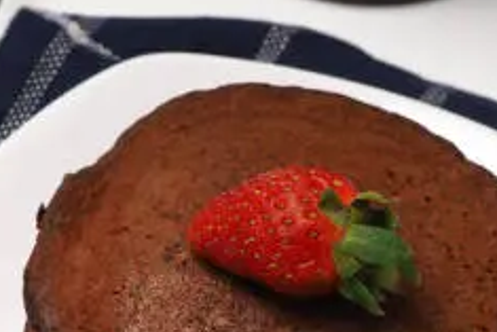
Give me a length estimate for the strawberry red flesh located at column 305, row 237.
Answer: 0.041 m
the strawberry red flesh located at column 305, row 237, width
Answer: 0.024 m
